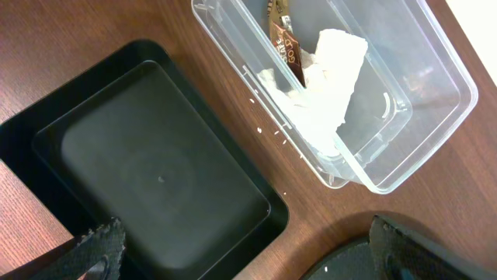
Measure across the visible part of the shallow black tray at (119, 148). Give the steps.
Actual span ≈ 19.4 cm
Edge pixels: (75, 234), (217, 121)
Apparent span = √((217 - 75)² + (234 - 121)²) = 181 px
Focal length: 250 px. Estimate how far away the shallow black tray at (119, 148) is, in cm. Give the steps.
Depth = focal length × actual span / apparent span = 250 × 19.4 / 181 = 26.8 cm
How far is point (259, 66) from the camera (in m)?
0.318
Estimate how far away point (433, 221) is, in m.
0.399
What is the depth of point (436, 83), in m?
0.324
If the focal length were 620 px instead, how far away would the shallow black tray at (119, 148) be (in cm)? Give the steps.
Depth = focal length × actual span / apparent span = 620 × 19.4 / 181 = 66.5 cm
